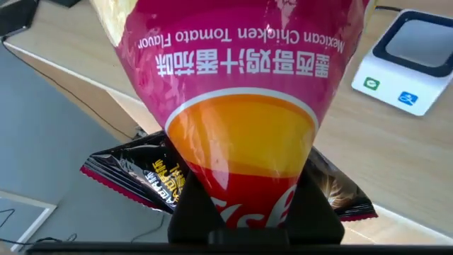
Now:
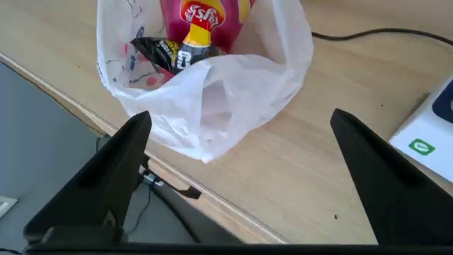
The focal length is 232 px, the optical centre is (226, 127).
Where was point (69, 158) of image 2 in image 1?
hidden
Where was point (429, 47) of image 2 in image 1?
[389, 20]
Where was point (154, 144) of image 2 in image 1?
hidden
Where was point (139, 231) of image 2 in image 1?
[164, 229]
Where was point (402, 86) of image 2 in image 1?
[365, 50]
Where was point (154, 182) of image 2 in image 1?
hidden
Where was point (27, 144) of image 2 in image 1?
[64, 157]
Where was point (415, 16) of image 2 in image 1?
out of view
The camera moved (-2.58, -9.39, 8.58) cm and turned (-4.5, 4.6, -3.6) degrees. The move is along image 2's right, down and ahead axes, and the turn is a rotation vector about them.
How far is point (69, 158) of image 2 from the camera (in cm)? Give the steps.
In image 1: hidden, so can't triangulate
Estimated depth ≈ 136.0 cm
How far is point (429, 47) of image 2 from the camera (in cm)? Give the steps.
In image 1: (389, 20)
Lens distortion: small
Without the rotation = (389, 20) rotated by (4.5, -4.6, 3.6) degrees = (375, 13)
Disparity in x = 375 - 429 = -54 px
Pixels from centre = 375 - 226 = 149 px
Depth = (focal length × move right - pixels from centre × move ahead) / disparity = (232 × (-2.58) - 149 × 8.58) / (-54) = (-598.56 - 1278.42) / (-54) = -1876.98 / (-54) = 34.8 cm
